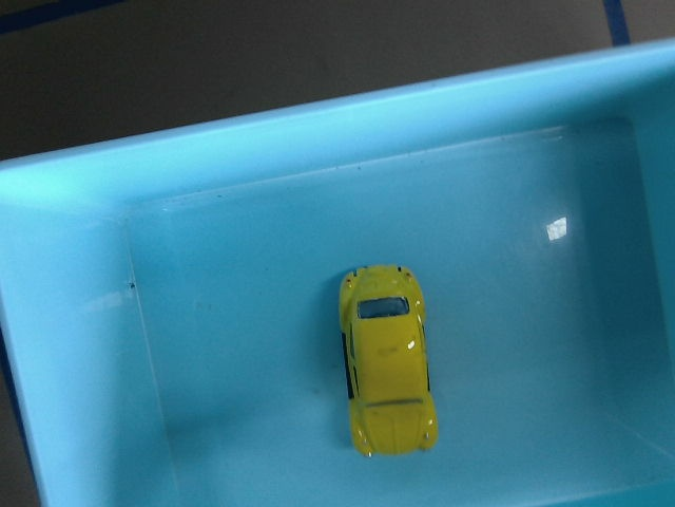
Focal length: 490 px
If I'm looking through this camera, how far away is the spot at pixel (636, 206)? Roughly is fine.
0.28 meters.

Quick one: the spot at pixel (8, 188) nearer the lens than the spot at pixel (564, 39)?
Yes.

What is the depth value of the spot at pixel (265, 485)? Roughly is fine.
0.29 meters.

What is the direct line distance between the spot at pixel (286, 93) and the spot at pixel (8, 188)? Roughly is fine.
0.15 meters.

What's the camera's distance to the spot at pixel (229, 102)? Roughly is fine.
0.28 meters.

